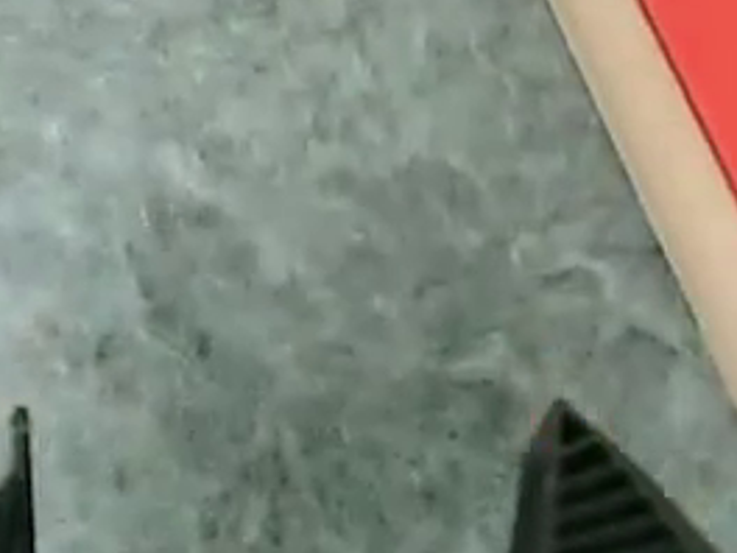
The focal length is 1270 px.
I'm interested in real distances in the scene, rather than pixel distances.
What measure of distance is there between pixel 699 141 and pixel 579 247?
21 millimetres

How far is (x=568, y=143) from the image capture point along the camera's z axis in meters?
0.184

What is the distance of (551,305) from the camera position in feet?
0.595

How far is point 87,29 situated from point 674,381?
0.094 meters

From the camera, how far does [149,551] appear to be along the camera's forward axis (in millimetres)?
170

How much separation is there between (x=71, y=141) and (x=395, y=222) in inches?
1.86

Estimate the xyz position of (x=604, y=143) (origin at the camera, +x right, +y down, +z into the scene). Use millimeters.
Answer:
(32, -19, 185)

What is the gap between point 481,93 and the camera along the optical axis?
18.2cm

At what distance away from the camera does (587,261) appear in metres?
0.183

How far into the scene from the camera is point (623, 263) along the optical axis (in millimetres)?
184

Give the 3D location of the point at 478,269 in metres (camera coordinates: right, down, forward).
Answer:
(0.015, -0.001, 0.181)

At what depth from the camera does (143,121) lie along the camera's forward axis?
177mm

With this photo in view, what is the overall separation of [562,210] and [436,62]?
0.027 m

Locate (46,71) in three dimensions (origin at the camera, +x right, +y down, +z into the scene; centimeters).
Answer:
(-4.5, -2.9, 17.5)

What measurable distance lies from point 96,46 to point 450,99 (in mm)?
51

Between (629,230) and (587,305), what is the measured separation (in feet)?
0.040

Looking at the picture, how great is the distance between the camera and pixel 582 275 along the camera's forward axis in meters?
0.183

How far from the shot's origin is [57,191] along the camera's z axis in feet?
0.576
